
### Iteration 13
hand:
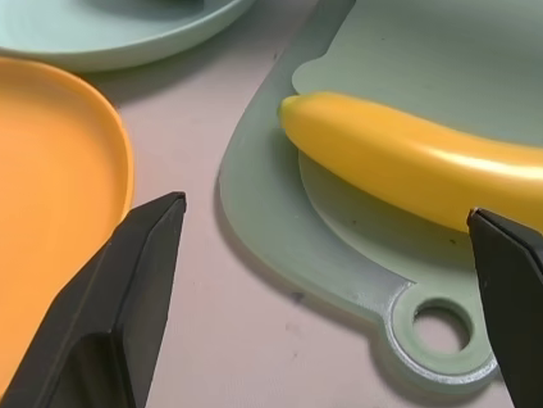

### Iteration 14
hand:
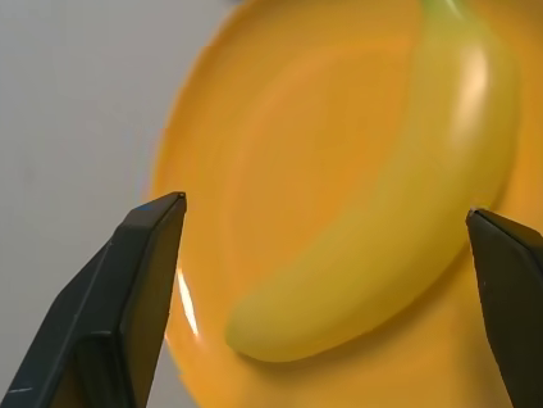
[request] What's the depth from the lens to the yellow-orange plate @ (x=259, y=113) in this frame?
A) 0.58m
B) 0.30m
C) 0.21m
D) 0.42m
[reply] C) 0.21m
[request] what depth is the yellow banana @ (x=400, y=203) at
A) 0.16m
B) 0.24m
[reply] A) 0.16m
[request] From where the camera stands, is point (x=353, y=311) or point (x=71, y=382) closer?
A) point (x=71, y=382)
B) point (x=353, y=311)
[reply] A) point (x=71, y=382)
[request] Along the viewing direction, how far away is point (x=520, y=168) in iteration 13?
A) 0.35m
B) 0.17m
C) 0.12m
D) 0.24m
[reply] B) 0.17m
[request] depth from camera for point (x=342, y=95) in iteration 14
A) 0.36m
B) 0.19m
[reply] B) 0.19m
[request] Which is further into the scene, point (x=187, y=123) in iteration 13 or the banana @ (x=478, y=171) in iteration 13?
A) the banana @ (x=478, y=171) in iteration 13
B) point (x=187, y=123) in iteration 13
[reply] B) point (x=187, y=123) in iteration 13
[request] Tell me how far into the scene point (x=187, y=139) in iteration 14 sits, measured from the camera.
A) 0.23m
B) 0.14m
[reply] A) 0.23m
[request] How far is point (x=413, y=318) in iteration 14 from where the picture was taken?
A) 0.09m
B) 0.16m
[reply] B) 0.16m
